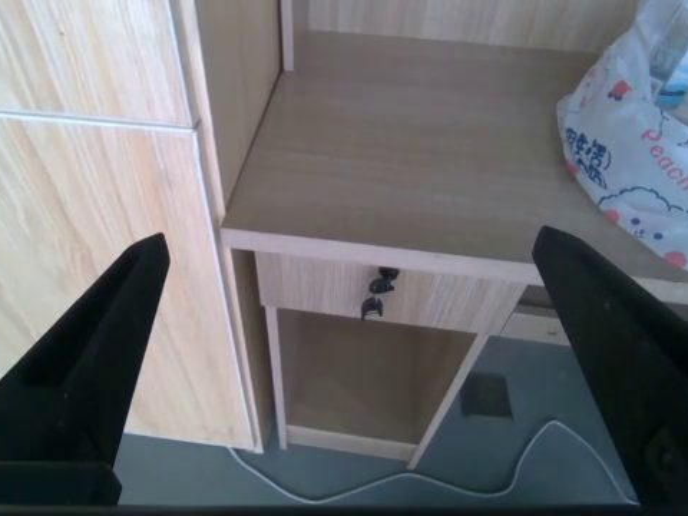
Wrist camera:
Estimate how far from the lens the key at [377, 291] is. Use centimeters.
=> about 50.4 cm
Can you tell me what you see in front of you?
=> I see a light wood-look desk with a small drawer that has black keys in its lock, a printed white plastic bag on top, and a cabinet to the left.
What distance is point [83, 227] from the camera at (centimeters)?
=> about 49.7 cm
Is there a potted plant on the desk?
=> No, there isn't.
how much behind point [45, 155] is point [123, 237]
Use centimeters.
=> about 7.2 cm
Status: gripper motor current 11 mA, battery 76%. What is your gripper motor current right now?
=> My gripper motor current is 11 mA.
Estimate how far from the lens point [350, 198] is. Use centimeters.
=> about 51.2 cm
